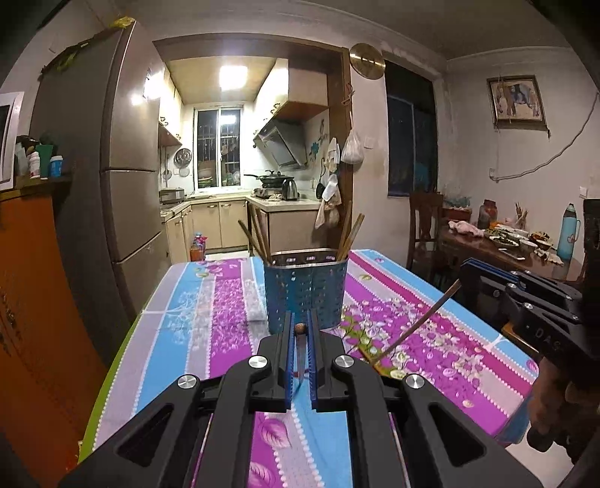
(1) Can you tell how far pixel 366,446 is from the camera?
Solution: ~0.04 m
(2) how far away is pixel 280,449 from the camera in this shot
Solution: ~0.20 m
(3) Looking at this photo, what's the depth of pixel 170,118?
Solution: ~2.06 m
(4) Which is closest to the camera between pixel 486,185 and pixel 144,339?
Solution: Pixel 144,339
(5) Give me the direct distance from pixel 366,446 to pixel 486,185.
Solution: ~2.51 m
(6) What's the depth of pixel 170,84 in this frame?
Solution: ~1.75 m
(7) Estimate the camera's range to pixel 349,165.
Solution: ~1.60 m
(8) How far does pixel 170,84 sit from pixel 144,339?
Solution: ~2.76 m
